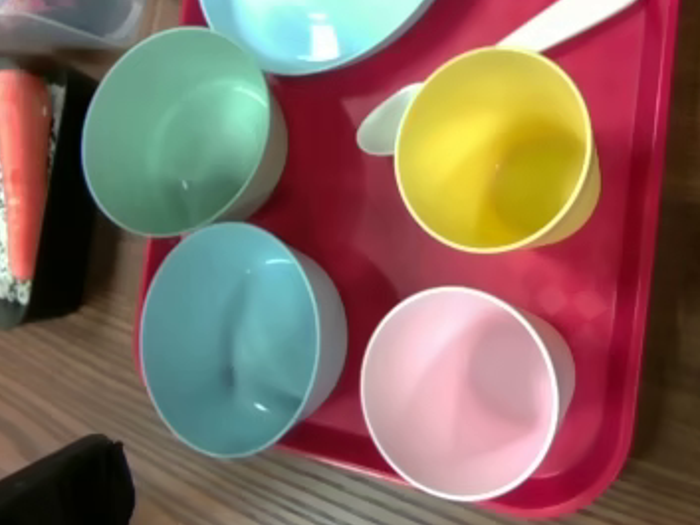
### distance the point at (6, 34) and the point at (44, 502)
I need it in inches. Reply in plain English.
Going straight from the point at (6, 34) to the point at (44, 502) covers 19 inches.

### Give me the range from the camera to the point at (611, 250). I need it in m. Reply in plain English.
Looking through the camera, the point at (611, 250) is about 0.28 meters away.

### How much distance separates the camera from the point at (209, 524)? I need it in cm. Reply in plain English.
Measured from the camera, the point at (209, 524) is 40 centimeters away.

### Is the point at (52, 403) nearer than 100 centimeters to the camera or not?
Yes.

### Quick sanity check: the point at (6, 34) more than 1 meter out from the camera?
No.

